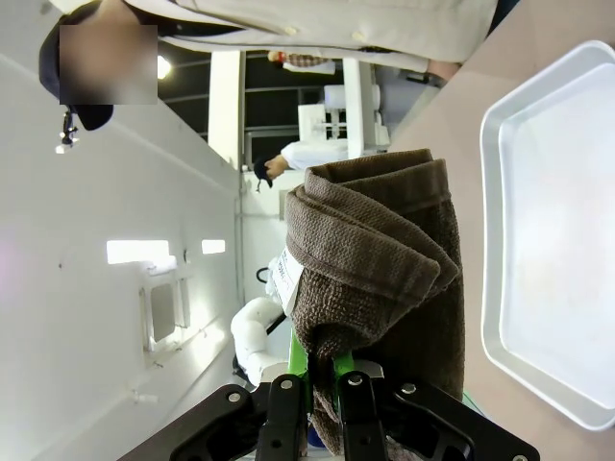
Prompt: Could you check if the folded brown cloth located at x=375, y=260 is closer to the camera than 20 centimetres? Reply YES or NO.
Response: YES

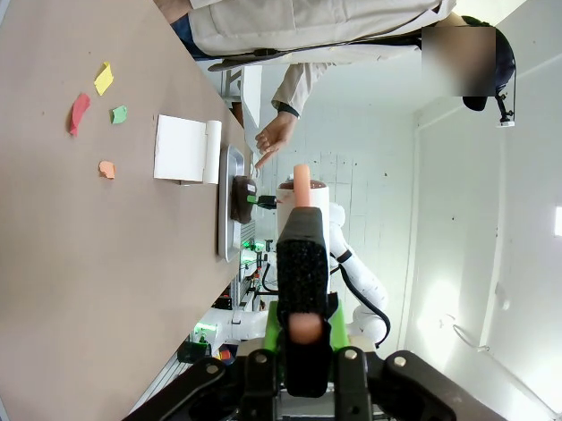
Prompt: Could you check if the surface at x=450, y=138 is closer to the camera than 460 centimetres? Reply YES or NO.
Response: YES

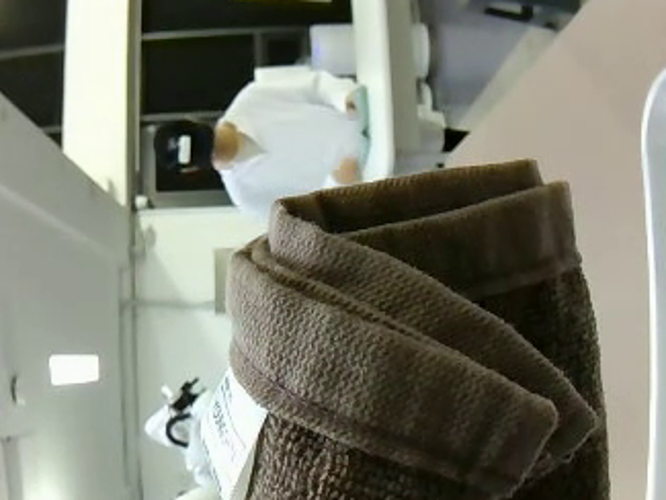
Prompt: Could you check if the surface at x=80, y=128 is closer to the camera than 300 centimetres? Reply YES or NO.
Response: NO

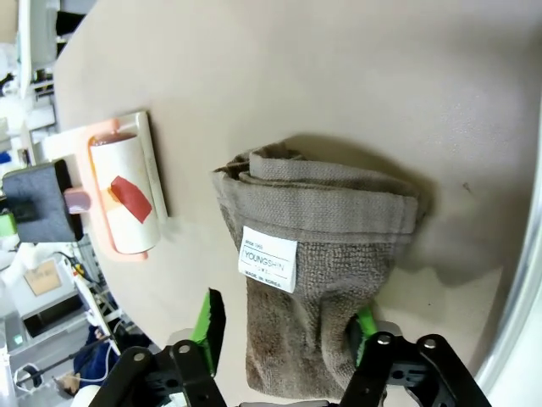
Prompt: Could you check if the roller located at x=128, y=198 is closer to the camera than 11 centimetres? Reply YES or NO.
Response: NO

